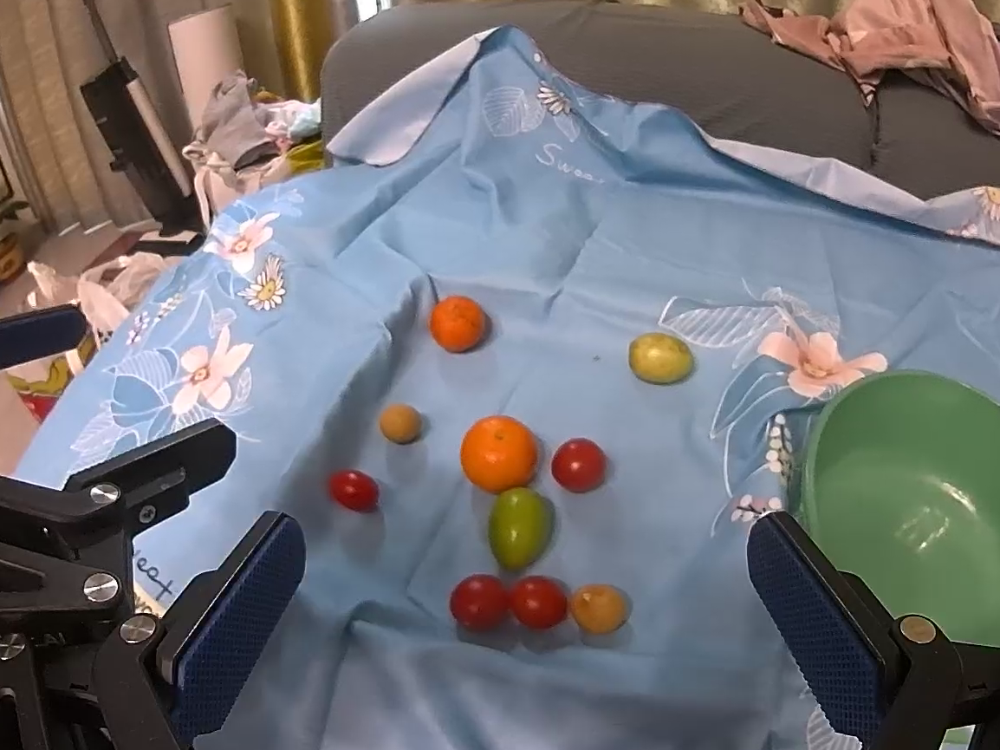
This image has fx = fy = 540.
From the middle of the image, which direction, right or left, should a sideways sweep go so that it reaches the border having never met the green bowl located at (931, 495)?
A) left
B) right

A

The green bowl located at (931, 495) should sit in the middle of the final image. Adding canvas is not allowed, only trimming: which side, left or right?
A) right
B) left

B

